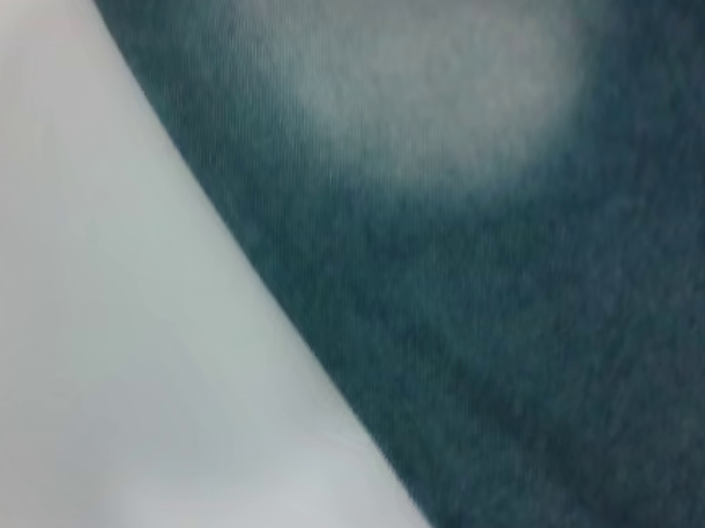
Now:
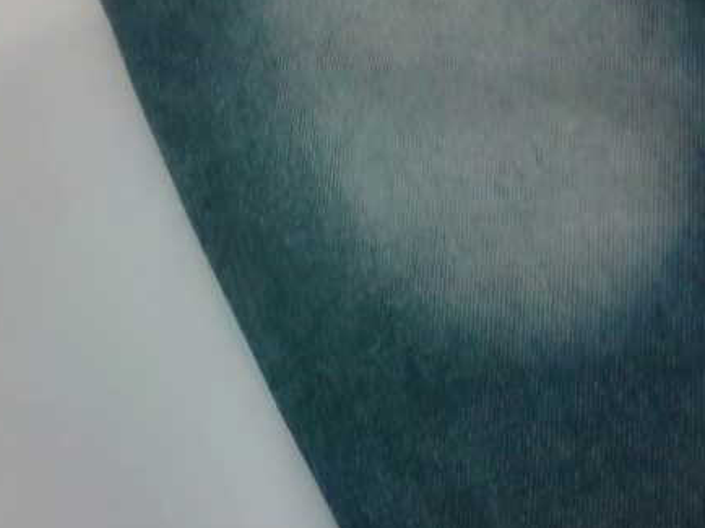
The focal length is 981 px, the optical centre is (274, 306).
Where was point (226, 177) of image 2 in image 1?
[198, 101]
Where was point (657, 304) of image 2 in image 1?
[565, 153]
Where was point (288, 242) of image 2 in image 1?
[256, 146]
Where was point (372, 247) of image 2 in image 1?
[328, 141]
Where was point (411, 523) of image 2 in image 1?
[380, 355]
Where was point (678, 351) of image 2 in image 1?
[585, 187]
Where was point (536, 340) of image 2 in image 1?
[470, 195]
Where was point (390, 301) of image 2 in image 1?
[347, 181]
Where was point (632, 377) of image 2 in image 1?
[551, 213]
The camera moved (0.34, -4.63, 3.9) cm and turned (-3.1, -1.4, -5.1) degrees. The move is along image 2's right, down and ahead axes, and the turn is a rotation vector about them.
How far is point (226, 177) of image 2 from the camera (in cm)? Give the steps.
Same point in image 1: (198, 101)
Lens distortion: small
Without the rotation = (198, 101) rotated by (3.1, 1.4, 5.1) degrees = (242, 40)
Disparity in y = 40 - 177 = -137 px
Pixels from centre = 40 - 306 = -266 px
Depth = (focal length * move down - pixels from centre * move ahead) / disparity = (981 * (-4.63) - (-266) * 3.9) / (-137) = (-4542.03 - (-1037.4)) / (-137) = -3504.63 / (-137) = 25.6 cm
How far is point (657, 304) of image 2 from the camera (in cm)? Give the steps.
Same point in image 1: (565, 153)
Lens distortion: small
Without the rotation = (565, 153) rotated by (3.1, 1.4, 5.1) degrees = (609, 125)
Disparity in y = 125 - 304 = -179 px
Pixels from centre = 125 - 306 = -181 px
Depth = (focal length * move down - pixels from centre * move ahead) / disparity = (981 * (-4.63) - (-181) * 3.9) / (-179) = (-4542.03 - (-705.9)) / (-179) = -3836.13 / (-179) = 21.4 cm
